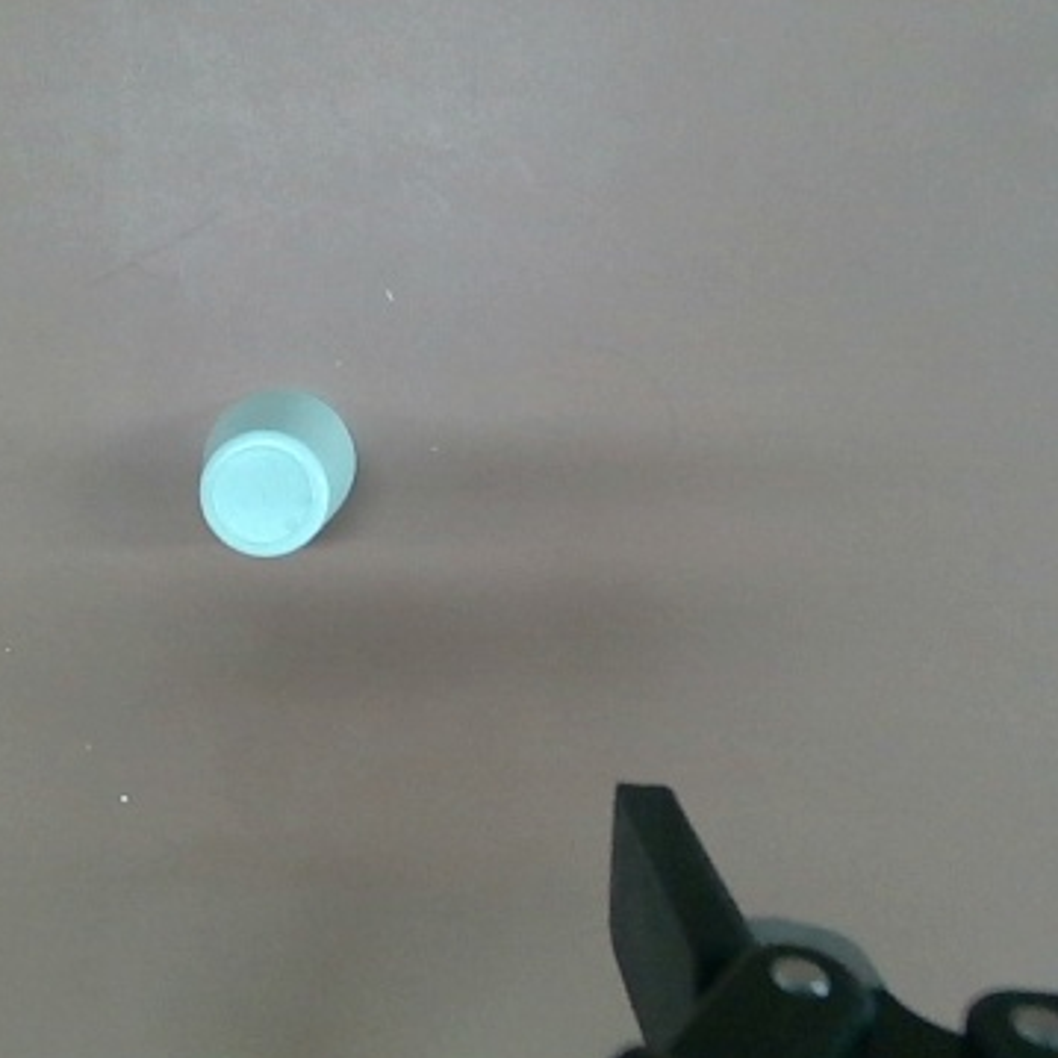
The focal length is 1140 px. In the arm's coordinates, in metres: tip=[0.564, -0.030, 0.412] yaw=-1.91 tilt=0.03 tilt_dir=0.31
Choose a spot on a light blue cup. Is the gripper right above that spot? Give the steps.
Light blue cup: at (281, 452)
Where the gripper would land: (352, 445)
Offset right in the picture ≈ -0.029 m
Offset up in the picture ≈ 0.007 m
Picture right, in the arm's axes = (cos(yaw), sin(yaw)) = (cos(-1.91), sin(-1.91)) = (-0.333, -0.943)
Picture up, in the arm's axes = (-sin(yaw), cos(yaw)) = (0.943, -0.333)
Move = offset right × picture right + offset up × picture up = -0.029 × (-0.333, -0.943) + 0.007 × (0.943, -0.333) = (0.016, 0.025) m
New position = tip + move = (0.564, -0.030) + (0.016, 0.025) = (0.580, -0.005) m
Length of the move = √(0.016² + 0.025²) = 0.030 m
Lined up (within 0.02 m)? 0.030 ≥ 0.02, so no
